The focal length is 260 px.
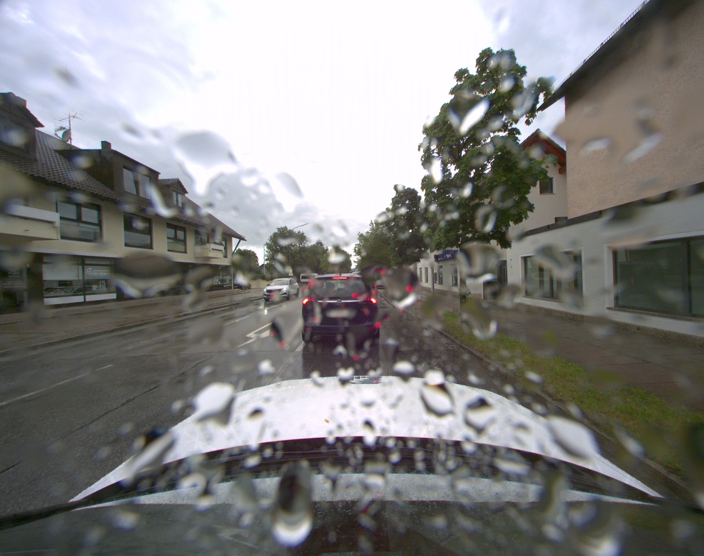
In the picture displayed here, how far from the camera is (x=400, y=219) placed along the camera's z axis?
18272mm

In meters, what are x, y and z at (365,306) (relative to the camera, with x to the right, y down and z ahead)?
(0.19, 0.64, 5.62)

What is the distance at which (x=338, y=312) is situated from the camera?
5.59 meters

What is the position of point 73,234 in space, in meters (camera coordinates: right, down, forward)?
(-14.89, -2.19, 13.82)

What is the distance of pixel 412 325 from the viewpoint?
812cm

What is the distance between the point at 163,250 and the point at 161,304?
459 centimetres

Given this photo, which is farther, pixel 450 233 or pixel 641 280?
pixel 641 280

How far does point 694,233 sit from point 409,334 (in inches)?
597

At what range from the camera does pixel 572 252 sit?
314 inches

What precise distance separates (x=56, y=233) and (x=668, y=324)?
68.4 ft

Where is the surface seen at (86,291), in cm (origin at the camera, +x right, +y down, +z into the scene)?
(-1471, 78, 1434)

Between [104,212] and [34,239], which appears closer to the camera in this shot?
[34,239]

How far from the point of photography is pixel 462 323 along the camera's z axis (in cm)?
739

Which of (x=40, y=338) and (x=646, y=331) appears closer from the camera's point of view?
(x=646, y=331)

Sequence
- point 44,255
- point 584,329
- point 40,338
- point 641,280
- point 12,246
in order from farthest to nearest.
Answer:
point 44,255 → point 12,246 → point 641,280 → point 40,338 → point 584,329

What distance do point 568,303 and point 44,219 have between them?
20.2 meters

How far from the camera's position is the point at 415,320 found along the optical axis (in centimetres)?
930

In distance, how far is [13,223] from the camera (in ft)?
33.7

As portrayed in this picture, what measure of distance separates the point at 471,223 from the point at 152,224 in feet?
69.7

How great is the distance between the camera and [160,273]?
63.0ft

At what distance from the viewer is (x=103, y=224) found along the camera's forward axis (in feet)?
49.6

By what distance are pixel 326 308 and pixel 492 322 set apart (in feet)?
18.5

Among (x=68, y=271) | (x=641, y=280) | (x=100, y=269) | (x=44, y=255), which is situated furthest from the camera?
(x=100, y=269)
